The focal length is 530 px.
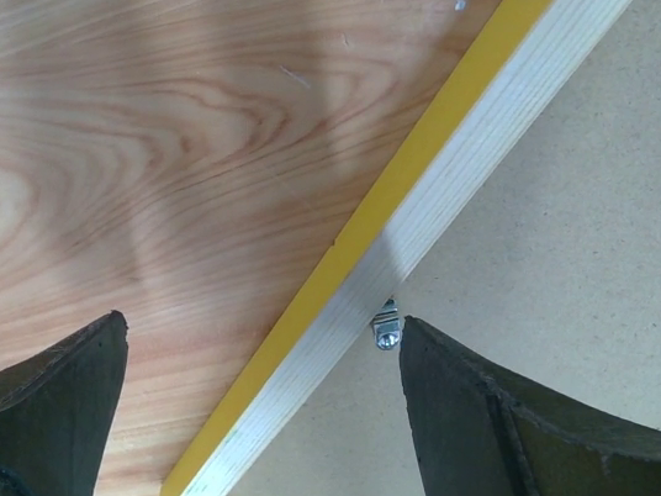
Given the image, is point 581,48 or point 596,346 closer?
point 581,48

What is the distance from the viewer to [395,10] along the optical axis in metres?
0.129

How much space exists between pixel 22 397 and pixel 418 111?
112 mm

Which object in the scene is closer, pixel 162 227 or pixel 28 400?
pixel 28 400

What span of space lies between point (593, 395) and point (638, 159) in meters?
0.094

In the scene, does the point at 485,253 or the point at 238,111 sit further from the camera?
the point at 485,253

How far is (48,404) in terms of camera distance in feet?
0.290

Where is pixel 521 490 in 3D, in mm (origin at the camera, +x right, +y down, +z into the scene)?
(28, 36, 82)

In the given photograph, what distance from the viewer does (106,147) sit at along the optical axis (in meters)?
0.136

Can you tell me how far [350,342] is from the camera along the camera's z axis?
0.155 metres

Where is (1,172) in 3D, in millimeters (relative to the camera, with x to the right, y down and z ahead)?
(-89, -21, 135)

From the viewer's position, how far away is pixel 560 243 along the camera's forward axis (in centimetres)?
17.0

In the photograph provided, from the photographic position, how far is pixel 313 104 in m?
0.138

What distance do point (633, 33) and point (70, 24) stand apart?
0.135 meters

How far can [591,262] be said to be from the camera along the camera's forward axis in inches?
6.87

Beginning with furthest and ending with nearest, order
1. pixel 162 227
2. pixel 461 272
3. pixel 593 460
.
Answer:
1. pixel 461 272
2. pixel 162 227
3. pixel 593 460

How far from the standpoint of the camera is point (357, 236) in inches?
5.79

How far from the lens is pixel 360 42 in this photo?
13.1cm

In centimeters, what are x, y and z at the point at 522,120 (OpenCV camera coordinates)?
(4.3, -2.9, 12.8)

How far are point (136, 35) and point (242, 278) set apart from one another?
0.074 m

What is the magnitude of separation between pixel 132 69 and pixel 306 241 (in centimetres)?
6.7

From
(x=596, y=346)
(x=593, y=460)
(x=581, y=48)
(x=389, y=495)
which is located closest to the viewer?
(x=593, y=460)

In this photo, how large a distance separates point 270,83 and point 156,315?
0.268 feet
